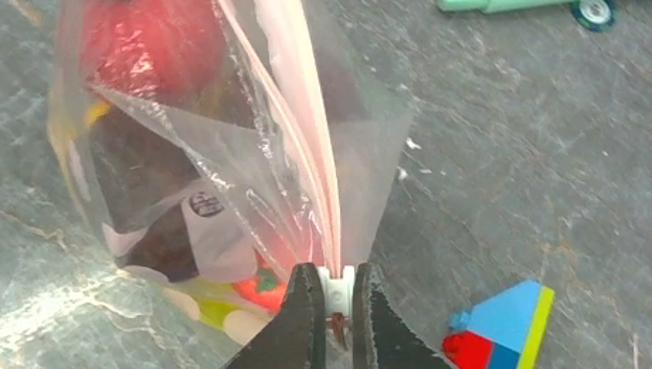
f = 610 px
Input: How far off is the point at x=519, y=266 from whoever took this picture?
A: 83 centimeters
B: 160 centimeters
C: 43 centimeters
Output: C
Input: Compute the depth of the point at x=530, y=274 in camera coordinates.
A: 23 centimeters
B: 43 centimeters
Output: B
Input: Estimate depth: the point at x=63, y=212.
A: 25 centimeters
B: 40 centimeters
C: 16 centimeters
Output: B
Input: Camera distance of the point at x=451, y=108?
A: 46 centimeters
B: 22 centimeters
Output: A
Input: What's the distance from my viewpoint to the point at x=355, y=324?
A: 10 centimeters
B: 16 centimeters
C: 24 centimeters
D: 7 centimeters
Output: A
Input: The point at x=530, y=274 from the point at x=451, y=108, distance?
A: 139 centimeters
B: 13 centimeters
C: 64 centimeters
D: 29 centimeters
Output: B
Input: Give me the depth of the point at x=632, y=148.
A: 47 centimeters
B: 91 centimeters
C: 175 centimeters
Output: A
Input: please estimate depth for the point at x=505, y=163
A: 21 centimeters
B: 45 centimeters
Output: B
